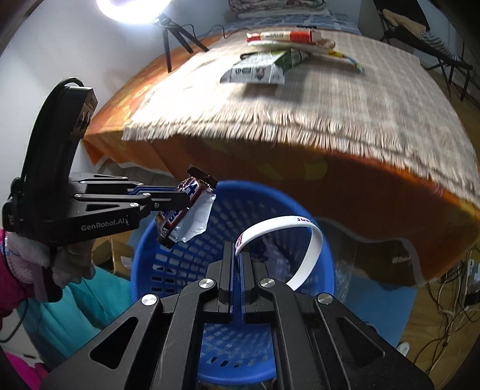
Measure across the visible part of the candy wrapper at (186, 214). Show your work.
Real size ~ 8.5 cm
Edge pixels: (165, 247), (212, 176)
Apparent size = sqrt((212 - 165)**2 + (247 - 176)**2) = 85 px
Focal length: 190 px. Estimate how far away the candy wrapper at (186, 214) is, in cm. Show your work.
Depth = focal length * real size / apparent size = 190 * 8.5 / 85 = 19.0 cm
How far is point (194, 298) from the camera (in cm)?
6.7
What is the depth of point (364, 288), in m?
0.308
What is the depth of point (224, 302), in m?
0.072
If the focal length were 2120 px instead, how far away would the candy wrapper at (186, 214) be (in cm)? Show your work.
Depth = focal length * real size / apparent size = 2120 * 8.5 / 85 = 212.0 cm
